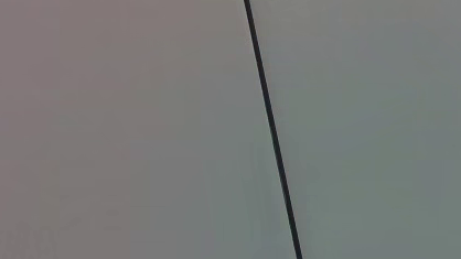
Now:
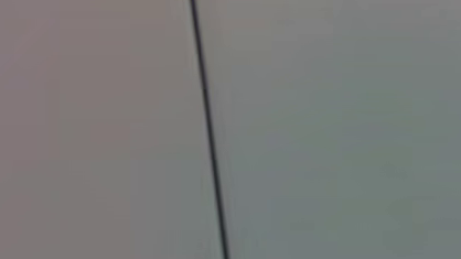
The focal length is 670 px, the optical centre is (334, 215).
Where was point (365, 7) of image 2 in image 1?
out of view
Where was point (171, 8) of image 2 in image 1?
out of view
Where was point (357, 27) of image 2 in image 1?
out of view
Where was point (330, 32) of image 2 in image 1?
out of view
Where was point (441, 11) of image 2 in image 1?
out of view
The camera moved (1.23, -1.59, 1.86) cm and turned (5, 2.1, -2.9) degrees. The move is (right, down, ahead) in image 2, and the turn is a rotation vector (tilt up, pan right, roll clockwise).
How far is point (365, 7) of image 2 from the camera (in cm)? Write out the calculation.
Same point in image 1: out of view, so can't triangulate
Depth by eye ≈ 37.5 cm
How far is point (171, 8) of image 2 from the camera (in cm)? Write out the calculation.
Same point in image 1: out of view, so can't triangulate
Depth by eye ≈ 36.8 cm
